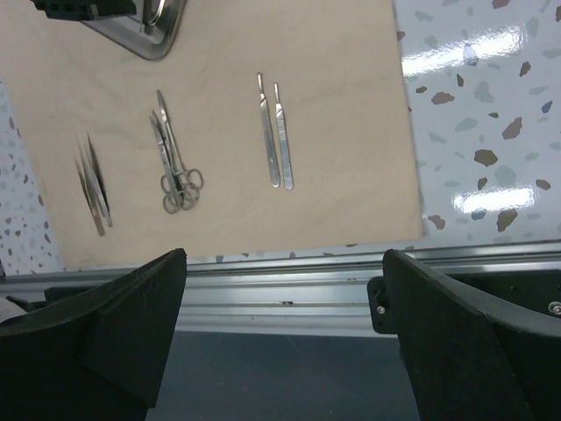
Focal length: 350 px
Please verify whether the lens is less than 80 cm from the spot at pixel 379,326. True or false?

true

